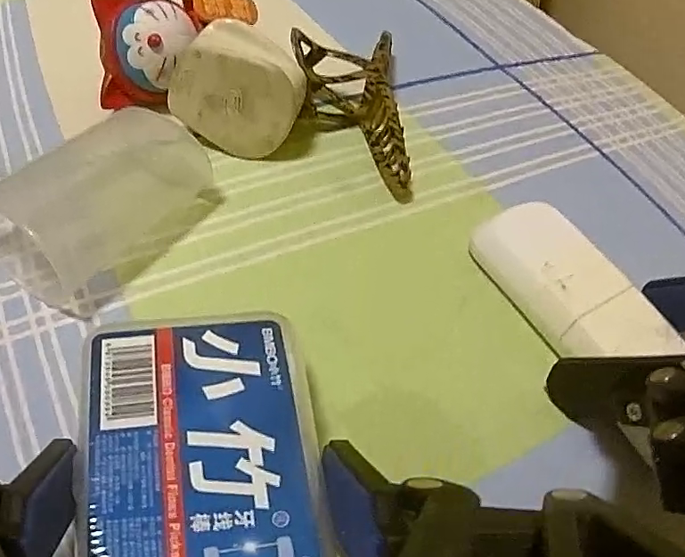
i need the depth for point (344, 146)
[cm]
27.0 centimeters.
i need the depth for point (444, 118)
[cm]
29.4 centimeters.
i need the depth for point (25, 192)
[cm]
18.9 centimeters.
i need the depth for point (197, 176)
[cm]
22.5 centimeters.
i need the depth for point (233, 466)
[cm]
13.3 centimeters.
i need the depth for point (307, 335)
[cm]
20.5 centimeters.
